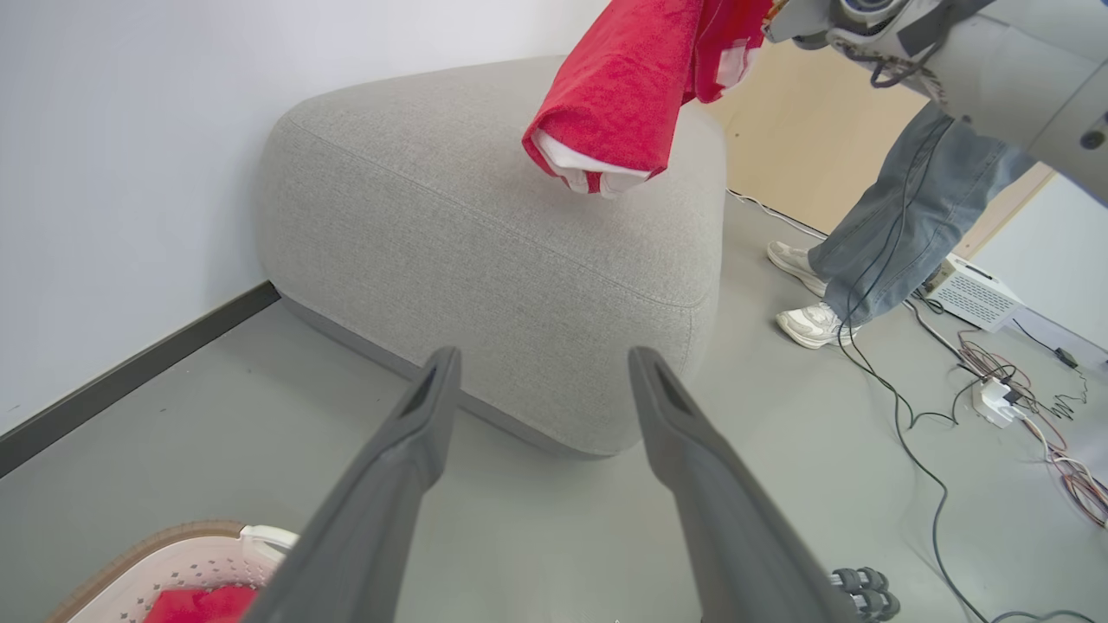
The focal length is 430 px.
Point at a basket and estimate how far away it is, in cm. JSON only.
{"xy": [205, 555], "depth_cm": 30.3}
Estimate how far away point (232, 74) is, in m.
0.428
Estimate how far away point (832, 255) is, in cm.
121.0
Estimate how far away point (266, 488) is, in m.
0.453
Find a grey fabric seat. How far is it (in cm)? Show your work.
Pixel: (436, 247)
Endpoints: (266, 147), (714, 312)
Size in pixels = sqrt((714 - 266)^2 + (312 - 147)^2) = 477 px
Physical size ≈ 51.8 cm
Depth = focal length * physical size / size in pixels = 430 * 51.8 / 477 = 46.7 cm
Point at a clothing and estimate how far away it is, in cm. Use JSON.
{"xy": [956, 178], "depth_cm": 85.0}
